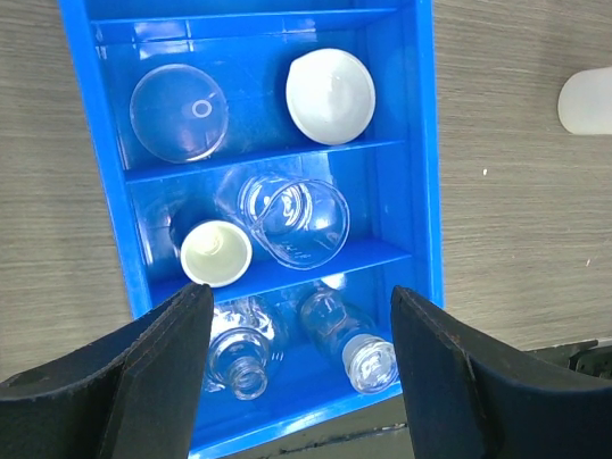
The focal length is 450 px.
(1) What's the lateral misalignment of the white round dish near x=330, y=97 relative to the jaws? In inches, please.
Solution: 0.7 inches right
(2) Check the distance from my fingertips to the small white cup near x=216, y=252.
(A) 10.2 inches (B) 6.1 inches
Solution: (B)
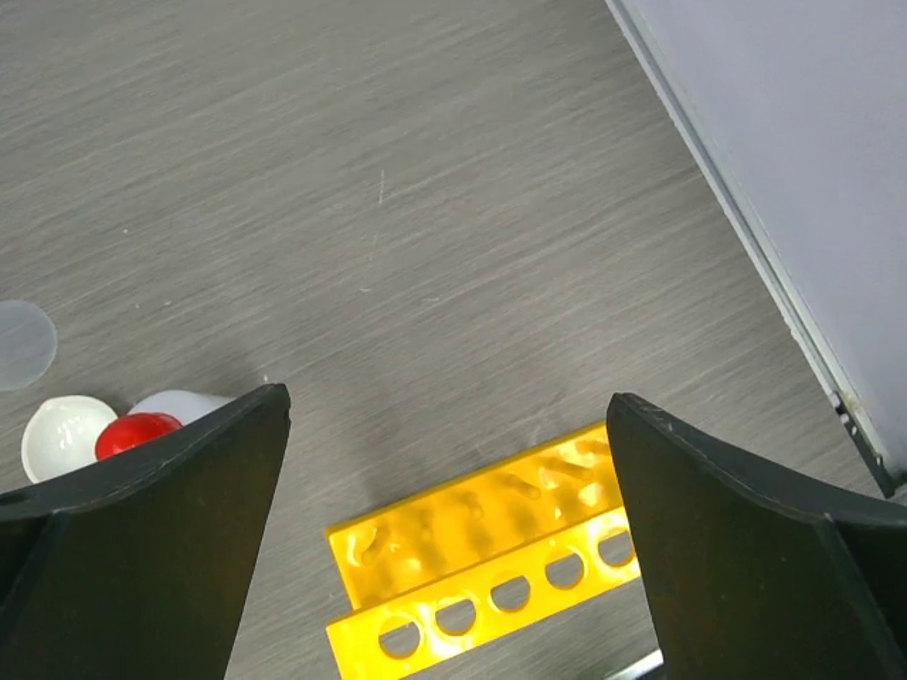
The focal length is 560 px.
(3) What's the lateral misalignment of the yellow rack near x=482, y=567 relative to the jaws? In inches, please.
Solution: 0.7 inches right
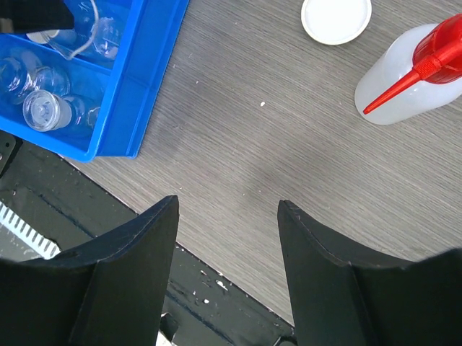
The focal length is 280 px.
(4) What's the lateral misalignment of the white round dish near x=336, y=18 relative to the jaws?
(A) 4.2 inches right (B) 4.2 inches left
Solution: (A)
